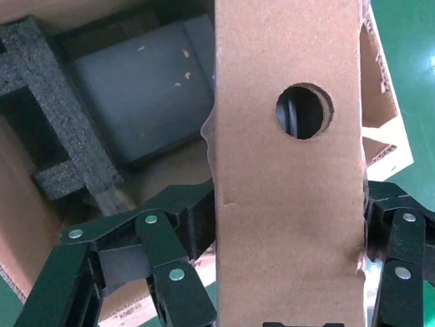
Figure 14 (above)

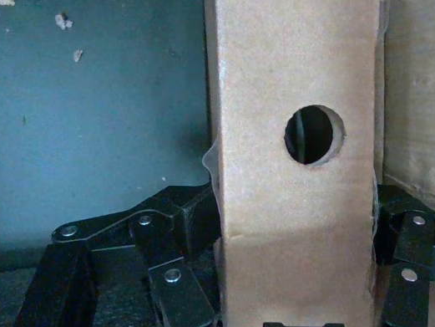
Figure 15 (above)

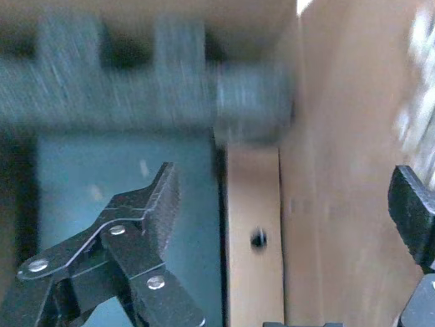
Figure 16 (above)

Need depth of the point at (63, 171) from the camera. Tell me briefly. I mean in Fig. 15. About 9.5 inches from the camera.
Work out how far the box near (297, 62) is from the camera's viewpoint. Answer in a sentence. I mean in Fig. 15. It's roughly 4.5 inches from the lens.
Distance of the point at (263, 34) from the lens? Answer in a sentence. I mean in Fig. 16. The depth is 11.9 inches.
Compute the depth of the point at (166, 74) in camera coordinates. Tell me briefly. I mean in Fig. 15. 9.4 inches or so.
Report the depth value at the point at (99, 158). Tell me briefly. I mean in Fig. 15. 9.6 inches from the camera.
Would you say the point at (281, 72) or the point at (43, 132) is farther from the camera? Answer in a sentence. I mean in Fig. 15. The farther one is the point at (43, 132).
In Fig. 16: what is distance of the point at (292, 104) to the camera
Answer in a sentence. The camera is 11.2 inches from the point at (292, 104).
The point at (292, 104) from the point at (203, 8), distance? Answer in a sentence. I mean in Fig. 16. I'd say 3.9 inches.
